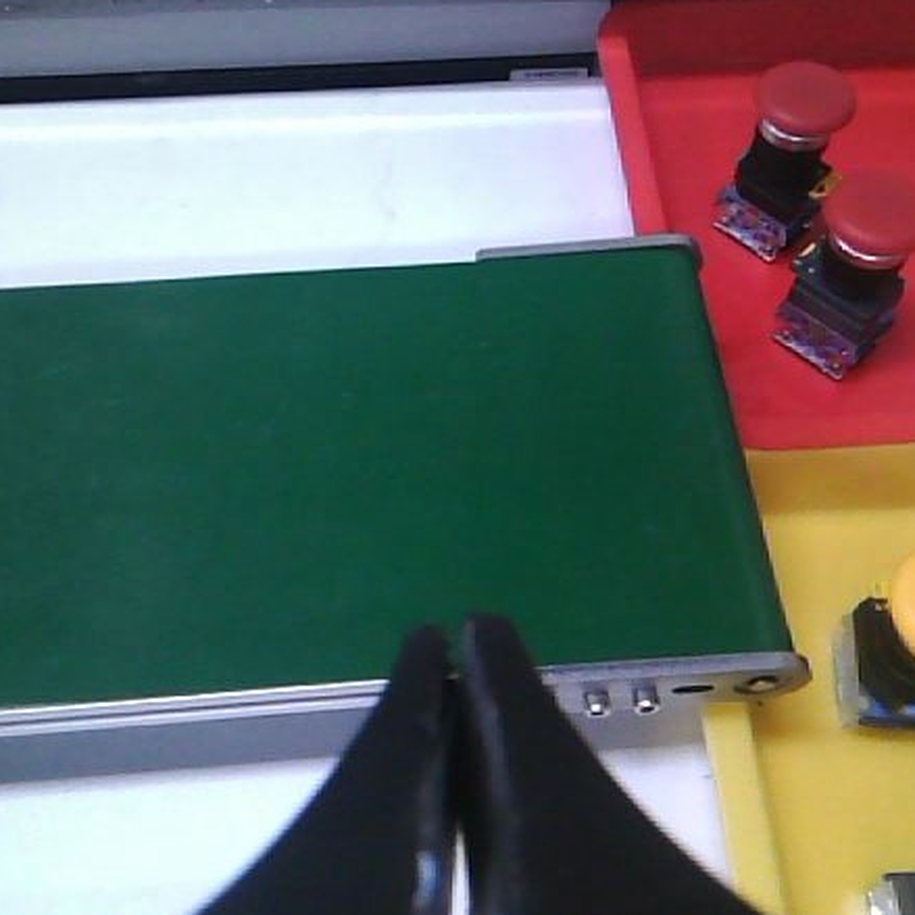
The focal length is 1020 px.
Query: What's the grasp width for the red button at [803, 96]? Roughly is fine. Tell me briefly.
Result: Just about 4 cm.
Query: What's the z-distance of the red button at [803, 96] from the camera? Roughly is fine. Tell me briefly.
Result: It's 39 cm away.
